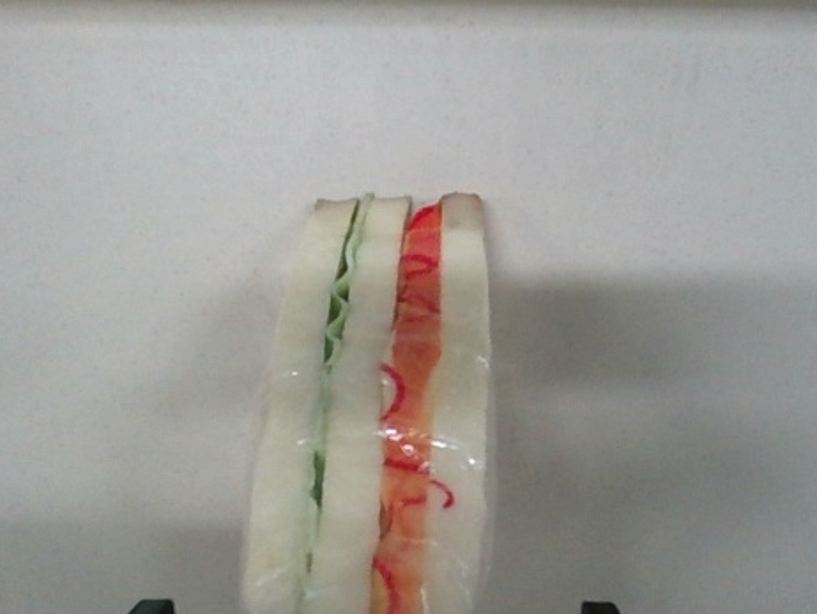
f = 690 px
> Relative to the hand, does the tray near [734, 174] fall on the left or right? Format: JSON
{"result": "right"}
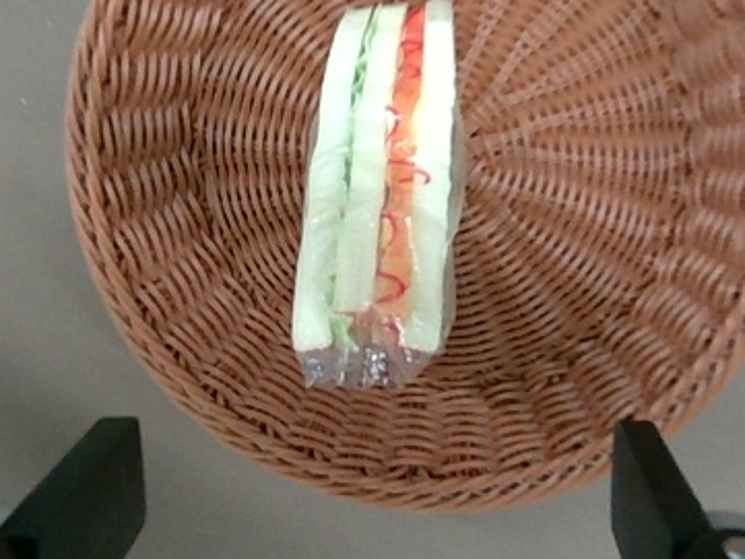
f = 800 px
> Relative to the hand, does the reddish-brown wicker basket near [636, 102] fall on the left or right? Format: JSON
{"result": "right"}
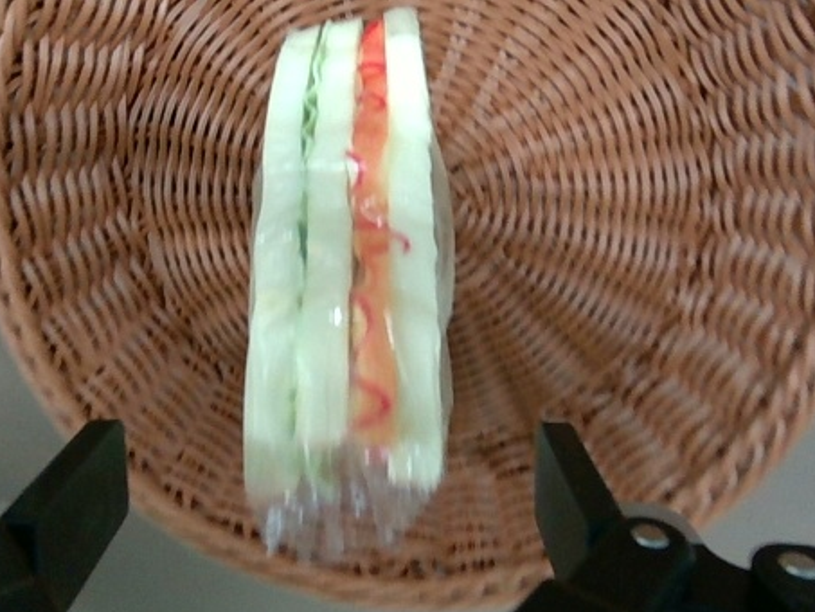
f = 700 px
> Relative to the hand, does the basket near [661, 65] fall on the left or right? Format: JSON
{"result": "right"}
